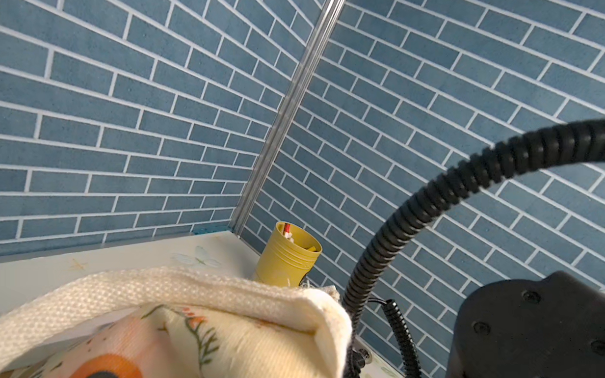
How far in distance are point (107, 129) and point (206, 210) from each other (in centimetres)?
36.8

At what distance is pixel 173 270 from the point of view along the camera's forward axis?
0.101 meters

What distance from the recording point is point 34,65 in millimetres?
428

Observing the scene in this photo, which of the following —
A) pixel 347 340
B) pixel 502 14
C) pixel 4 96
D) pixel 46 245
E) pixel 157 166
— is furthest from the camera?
pixel 502 14

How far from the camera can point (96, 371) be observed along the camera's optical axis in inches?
3.47

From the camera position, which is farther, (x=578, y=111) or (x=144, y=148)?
(x=578, y=111)

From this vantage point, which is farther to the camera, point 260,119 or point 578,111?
point 260,119

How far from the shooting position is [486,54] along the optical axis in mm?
764

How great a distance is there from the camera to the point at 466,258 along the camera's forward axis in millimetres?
759

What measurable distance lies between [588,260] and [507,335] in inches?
28.55

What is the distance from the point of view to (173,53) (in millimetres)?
586

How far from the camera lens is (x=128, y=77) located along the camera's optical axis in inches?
21.16

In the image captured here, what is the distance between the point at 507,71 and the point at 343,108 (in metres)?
0.352

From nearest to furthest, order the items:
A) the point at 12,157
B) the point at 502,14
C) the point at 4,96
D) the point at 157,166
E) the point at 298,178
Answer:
the point at 4,96 < the point at 12,157 < the point at 157,166 < the point at 502,14 < the point at 298,178

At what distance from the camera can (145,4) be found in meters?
0.514

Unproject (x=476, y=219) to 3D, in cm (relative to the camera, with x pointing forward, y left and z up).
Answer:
(75.6, -38.3, -7.0)

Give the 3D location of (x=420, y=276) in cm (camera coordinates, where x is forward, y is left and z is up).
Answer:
(79.9, -28.5, -20.5)

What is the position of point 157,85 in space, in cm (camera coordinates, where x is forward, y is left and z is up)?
(58.7, 25.4, 16.4)

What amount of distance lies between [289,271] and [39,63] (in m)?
0.506

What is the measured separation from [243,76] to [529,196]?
0.652 meters

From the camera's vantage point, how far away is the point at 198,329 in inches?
3.37

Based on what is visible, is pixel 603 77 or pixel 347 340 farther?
pixel 603 77

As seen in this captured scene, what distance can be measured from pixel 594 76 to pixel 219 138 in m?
0.753
